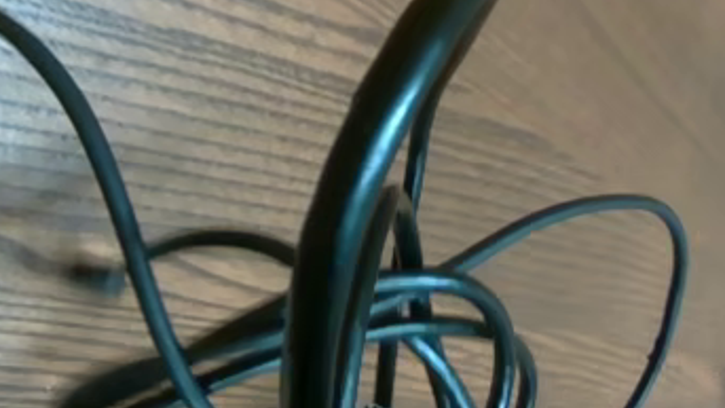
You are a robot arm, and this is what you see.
- Find the depth of the spot at pixel (685, 368).
- About 0.750 m.
- Could you work out the distance between the spot at pixel (151, 358) and the spot at pixel (383, 123)?
- Around 0.205 m.
- Compared with the spot at pixel (70, 282), is the spot at pixel (370, 151) closer to the camera? Return a boolean.
- true
- Does the spot at pixel (172, 269) lie farther from the camera than the spot at pixel (383, 123)? Return a boolean.
- true
- So is the spot at pixel (263, 347) further from the camera than 0.5 m, would you say? Return a boolean.
- false
- Find the depth of the spot at pixel (151, 358).
- 0.257 m or so.
